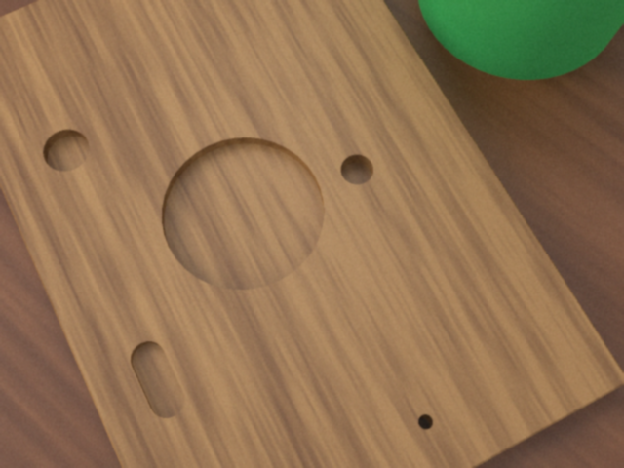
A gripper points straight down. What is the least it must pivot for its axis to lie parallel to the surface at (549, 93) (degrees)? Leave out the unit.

90

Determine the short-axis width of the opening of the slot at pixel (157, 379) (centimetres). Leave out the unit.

1

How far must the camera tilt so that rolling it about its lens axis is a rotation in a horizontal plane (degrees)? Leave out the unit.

19

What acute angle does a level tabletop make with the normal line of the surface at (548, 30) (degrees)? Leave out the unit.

3

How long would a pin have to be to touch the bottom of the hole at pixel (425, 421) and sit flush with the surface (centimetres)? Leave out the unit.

1

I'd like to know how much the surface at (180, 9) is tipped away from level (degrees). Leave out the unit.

0

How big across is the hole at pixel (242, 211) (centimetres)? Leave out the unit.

5

